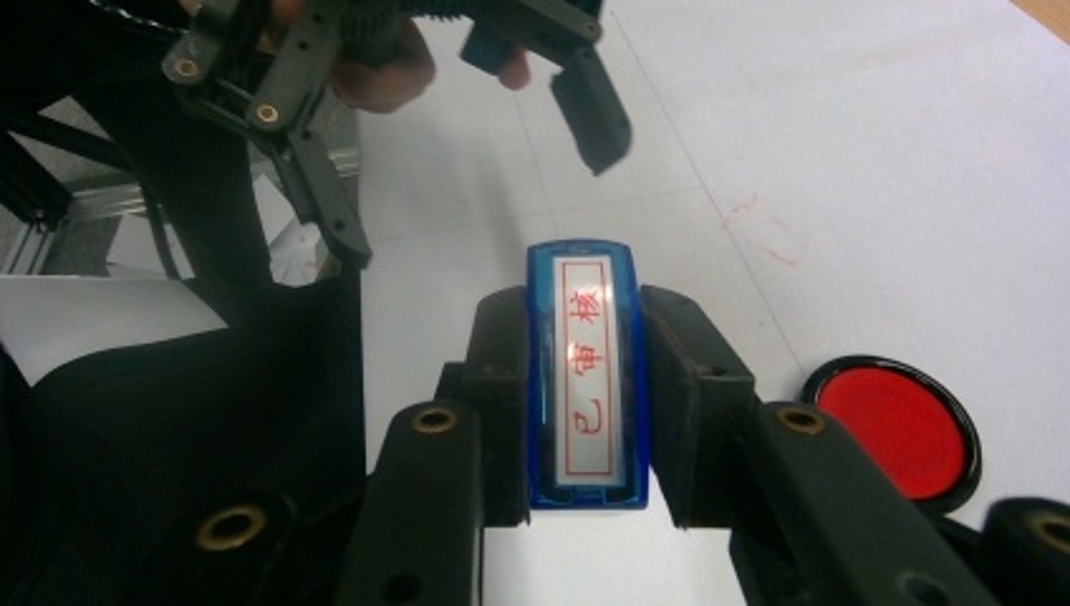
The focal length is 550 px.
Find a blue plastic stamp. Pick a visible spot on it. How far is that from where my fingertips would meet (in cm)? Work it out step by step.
Where the fingertips would meet: at (577, 334), depth ≈ 11.2 cm
Blue plastic stamp: at (589, 458), depth ≈ 8.2 cm
Forward = object depth - fingertip depth = 8.2 - 11.2 = -3.0 cm
Right of the fingertips ≈ -0.1 cm
Down from the fingertips ≈ 1.7 cm
Total distance = √(forward² + right² + down²) = √((-3.0)² + (-0.1)² + 1.7²) = 3.4 cm
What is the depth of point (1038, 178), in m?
0.315
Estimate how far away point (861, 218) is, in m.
0.302
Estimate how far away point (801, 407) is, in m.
0.073
